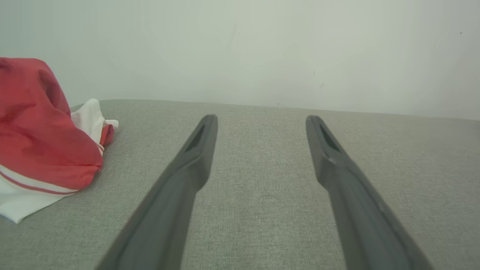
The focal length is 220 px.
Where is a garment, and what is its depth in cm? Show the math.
Location: (33, 149)
Edge pixels: (39, 60), (39, 209)
Apparent size = 209 - 60 = 149 px
Actual size ≈ 15.3 cm
Depth = focal length × actual size / apparent size = 220 × 15.3 / 149 = 22.6 cm
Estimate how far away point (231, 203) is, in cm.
24.1
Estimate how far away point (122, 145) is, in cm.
31.0
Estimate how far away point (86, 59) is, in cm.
56.7
